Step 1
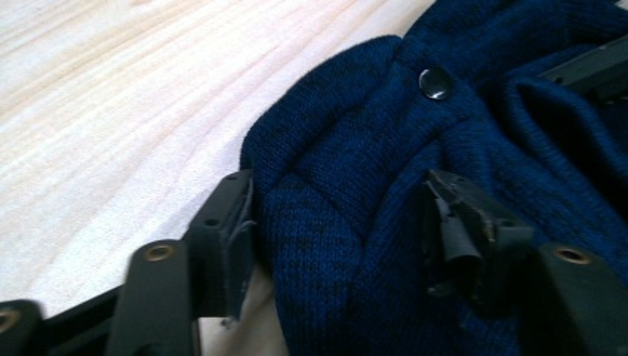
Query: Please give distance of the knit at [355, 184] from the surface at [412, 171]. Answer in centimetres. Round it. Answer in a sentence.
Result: Measured in 3D, the distance from the knit at [355, 184] to the surface at [412, 171] is 2 cm.
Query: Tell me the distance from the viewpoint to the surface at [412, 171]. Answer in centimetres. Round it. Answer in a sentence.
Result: The surface at [412, 171] has a depth from the camera of 10 cm.
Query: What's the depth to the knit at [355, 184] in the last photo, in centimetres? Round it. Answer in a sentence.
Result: The distance from the camera to the knit at [355, 184] in the last photo is 9 cm.
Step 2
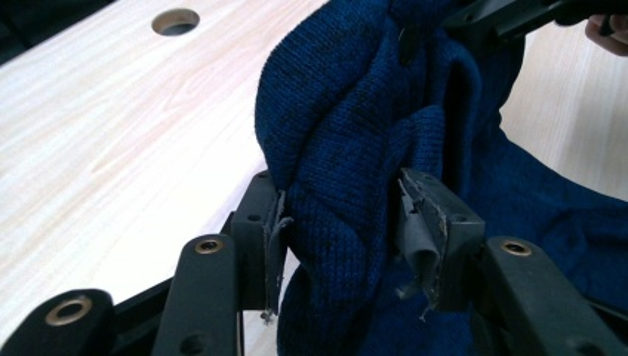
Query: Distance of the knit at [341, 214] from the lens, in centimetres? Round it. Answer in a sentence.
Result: The camera is separated from the knit at [341, 214] by 9 cm.
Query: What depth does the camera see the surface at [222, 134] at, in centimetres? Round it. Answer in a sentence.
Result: The estimated depth of the surface at [222, 134] from the camera is 26 cm.
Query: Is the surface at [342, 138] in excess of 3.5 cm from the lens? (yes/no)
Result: Yes.
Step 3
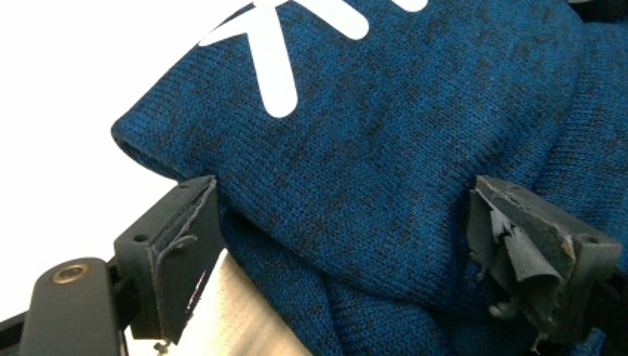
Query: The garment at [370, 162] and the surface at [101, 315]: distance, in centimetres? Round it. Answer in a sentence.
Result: As the crow flies, the garment at [370, 162] to the surface at [101, 315] is 9 cm.
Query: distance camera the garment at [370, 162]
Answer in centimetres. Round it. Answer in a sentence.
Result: The garment at [370, 162] sits 11 cm from the camera.
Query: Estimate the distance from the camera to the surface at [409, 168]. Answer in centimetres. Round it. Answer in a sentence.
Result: Along the camera's viewing axis, the surface at [409, 168] is 10 cm out.
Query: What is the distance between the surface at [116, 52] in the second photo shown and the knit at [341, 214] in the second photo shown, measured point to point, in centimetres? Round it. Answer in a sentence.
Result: The direct distance between the surface at [116, 52] in the second photo shown and the knit at [341, 214] in the second photo shown works out to 33 cm.
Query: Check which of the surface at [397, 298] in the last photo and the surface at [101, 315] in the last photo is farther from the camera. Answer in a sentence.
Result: Between the surface at [397, 298] in the last photo and the surface at [101, 315] in the last photo, the one lying at greater depth is the surface at [397, 298] in the last photo.
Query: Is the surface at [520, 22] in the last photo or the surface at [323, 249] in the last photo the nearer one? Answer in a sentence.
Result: In the depth comparison of the surface at [520, 22] in the last photo and the surface at [323, 249] in the last photo, the closer one is the surface at [323, 249] in the last photo.
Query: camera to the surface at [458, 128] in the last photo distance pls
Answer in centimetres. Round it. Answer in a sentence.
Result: The camera is separated from the surface at [458, 128] in the last photo by 10 cm.
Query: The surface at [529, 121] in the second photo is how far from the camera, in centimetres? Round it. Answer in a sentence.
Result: The depth of the surface at [529, 121] in the second photo is 27 cm.
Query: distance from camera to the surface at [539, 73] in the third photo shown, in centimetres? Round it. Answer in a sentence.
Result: The depth of the surface at [539, 73] in the third photo shown is 12 cm.
